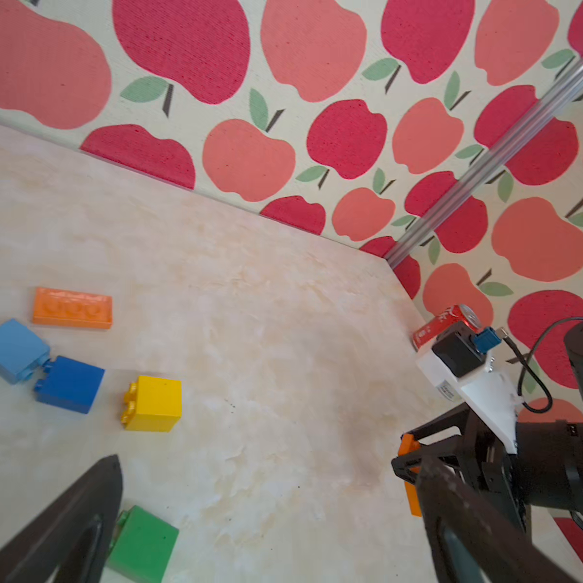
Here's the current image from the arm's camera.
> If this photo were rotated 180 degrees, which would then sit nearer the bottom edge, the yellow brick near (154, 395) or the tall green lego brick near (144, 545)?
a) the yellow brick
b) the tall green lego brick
a
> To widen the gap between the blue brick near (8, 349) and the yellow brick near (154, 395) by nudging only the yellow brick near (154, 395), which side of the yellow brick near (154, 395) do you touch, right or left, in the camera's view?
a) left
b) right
a
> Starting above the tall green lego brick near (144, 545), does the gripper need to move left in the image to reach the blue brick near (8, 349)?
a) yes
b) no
a
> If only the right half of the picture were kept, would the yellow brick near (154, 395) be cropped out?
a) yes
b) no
a
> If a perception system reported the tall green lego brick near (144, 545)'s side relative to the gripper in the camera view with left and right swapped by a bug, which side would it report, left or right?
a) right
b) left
a
